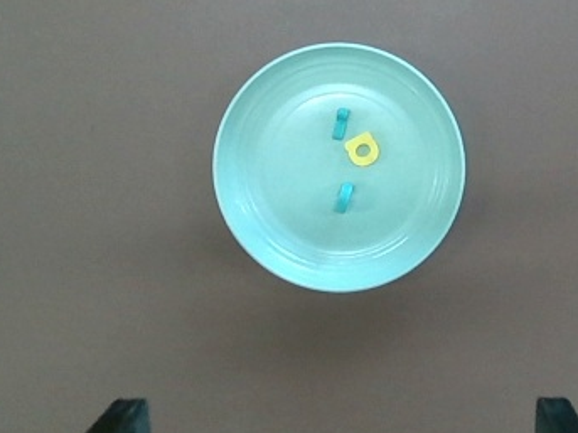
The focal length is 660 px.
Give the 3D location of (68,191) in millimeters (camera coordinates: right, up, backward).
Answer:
(-178, 22, -566)

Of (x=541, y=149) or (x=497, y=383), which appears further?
(x=497, y=383)

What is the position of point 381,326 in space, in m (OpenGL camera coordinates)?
(0.080, -0.093, -0.560)

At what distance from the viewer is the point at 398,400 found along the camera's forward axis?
1.876 feet

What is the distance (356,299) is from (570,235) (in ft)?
0.621

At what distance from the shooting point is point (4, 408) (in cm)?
61.1

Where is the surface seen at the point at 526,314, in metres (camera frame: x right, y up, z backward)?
(0.204, -0.084, -0.544)

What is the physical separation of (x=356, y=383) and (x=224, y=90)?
27.2cm

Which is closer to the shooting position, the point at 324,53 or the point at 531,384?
the point at 324,53

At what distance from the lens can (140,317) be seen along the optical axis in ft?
1.907

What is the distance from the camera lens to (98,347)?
0.591 m

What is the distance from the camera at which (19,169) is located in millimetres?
567

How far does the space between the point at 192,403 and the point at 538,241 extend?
32.7 cm

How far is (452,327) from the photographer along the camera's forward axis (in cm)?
55.4

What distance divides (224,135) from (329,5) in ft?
0.435

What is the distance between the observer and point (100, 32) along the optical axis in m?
0.537

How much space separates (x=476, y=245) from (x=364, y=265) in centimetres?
9.6

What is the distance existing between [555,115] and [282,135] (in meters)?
0.225

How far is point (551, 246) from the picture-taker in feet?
1.741

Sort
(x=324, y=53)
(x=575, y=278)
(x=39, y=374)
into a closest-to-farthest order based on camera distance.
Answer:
(x=324, y=53) < (x=575, y=278) < (x=39, y=374)

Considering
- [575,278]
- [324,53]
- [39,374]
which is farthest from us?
[39,374]

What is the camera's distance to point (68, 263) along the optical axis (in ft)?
1.898
